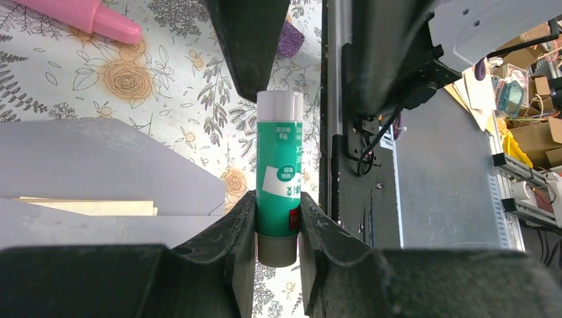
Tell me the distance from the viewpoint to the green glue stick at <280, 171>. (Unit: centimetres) 11.4cm, roughly.
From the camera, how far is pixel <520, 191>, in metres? Approximately 0.706m.
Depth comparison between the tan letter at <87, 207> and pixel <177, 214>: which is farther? It would be pixel <177, 214>.
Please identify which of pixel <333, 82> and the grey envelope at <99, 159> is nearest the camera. Closer: the grey envelope at <99, 159>
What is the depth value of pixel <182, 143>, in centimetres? Roughly 28.2cm.
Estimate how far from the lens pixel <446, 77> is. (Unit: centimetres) That's 32.6cm.
